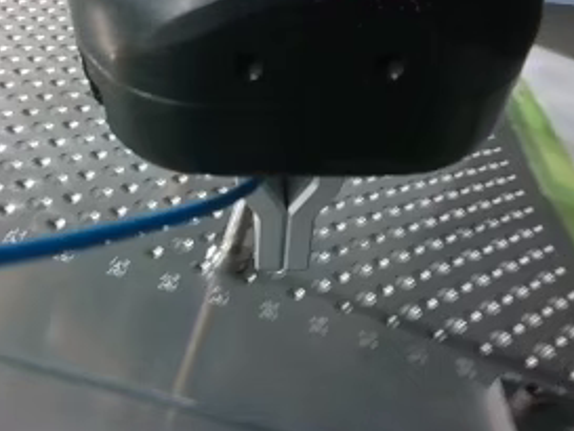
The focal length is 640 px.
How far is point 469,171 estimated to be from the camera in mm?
420

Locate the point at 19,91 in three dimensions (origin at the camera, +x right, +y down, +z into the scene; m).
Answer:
(-0.138, -0.064, 0.321)

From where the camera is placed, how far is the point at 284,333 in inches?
9.37

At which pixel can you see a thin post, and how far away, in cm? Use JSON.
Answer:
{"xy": [232, 244], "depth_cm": 25.5}

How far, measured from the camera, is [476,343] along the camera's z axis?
270 millimetres

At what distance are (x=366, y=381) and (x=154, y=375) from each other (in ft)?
0.25

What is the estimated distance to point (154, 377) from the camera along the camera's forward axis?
0.20 metres

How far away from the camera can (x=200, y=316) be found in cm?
23.0

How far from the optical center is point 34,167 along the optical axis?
0.893ft

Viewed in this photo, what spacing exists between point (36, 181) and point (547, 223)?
287 mm

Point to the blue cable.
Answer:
(43,247)

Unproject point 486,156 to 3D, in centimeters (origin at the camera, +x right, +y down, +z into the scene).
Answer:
(13.5, -4.0, 45.0)

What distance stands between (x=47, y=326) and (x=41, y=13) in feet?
0.93

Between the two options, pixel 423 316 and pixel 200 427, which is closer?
pixel 200 427

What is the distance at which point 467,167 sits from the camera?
425mm

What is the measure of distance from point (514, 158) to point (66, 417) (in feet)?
1.22

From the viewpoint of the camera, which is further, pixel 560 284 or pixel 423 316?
pixel 560 284

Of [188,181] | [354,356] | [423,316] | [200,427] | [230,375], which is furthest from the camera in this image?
[188,181]

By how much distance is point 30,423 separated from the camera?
172 millimetres
